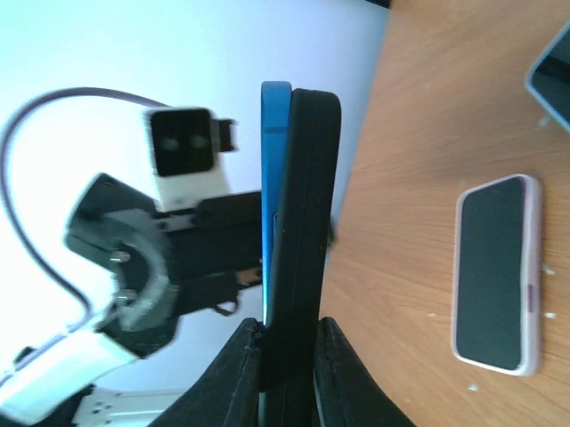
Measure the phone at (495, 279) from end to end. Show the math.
Physical size ≈ 15.0 cm
Endpoints: (495, 370), (497, 179)
Size in the image = √((497 - 495)² + (370 - 179)²) = 191 px
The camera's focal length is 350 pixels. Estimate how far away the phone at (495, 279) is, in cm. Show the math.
Depth = focal length × physical size / size in the image = 350 × 15.0 / 191 = 27.5 cm
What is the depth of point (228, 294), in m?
0.222
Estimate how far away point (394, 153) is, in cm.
52.4
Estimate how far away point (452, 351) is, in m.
0.314
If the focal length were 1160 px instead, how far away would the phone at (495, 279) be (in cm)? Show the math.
Depth = focal length × physical size / size in the image = 1160 × 15.0 / 191 = 91.1 cm
